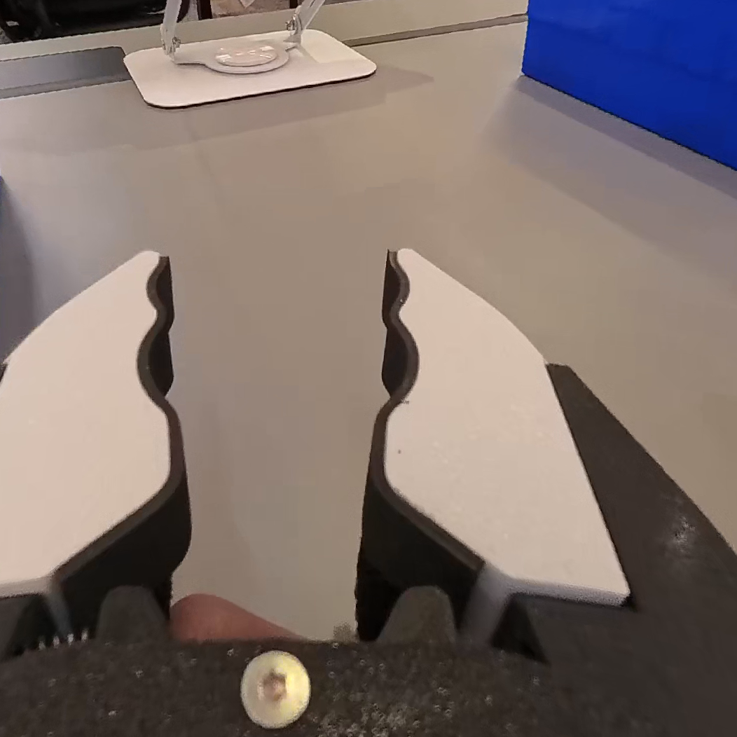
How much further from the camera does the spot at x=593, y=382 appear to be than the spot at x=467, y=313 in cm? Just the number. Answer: 15.6
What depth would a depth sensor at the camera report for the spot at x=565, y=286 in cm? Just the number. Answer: 30.7
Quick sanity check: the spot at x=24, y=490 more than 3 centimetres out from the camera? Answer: Yep
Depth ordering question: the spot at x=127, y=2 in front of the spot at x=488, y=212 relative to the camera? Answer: Nope
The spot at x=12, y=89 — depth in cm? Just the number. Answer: 45.7
